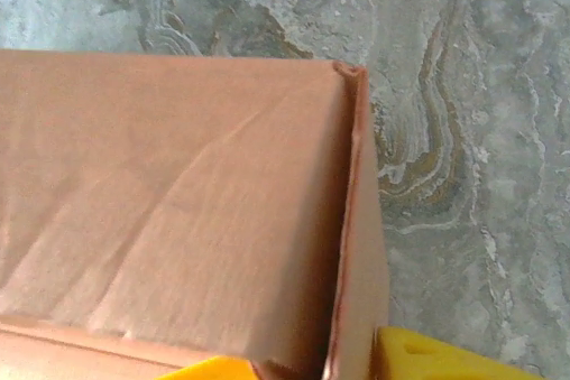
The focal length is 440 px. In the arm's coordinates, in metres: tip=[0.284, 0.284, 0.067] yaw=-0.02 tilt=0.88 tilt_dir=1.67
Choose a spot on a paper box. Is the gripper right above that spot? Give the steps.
Paper box: pixel (166, 174)
Spot straight below the gripper: (339, 351)
Gap right in the image ≈ -0.013 m
Gap up in the image ≈ 0.017 m
Image right, in the arm's axes = (cos(yaw), sin(yaw)) = (cos(-0.02), sin(-0.02)) = (1.000, -0.020)
Image up, in the arm's axes = (-sin(yaw), cos(yaw)) = (0.020, 1.000)
Move = gap right × image right + gap up × image up = -0.013 × (1.000, -0.020) + 0.017 × (0.020, 1.000) = (-0.013, 0.017) m
New position = tip + move = (0.284, 0.284) + (-0.013, 0.017) = (0.271, 0.301) m
Length of the move = √((-0.013)² + 0.017²) = 0.021 m
Lined up (within 0.02 m)? 0.021 ≥ 0.02, so no
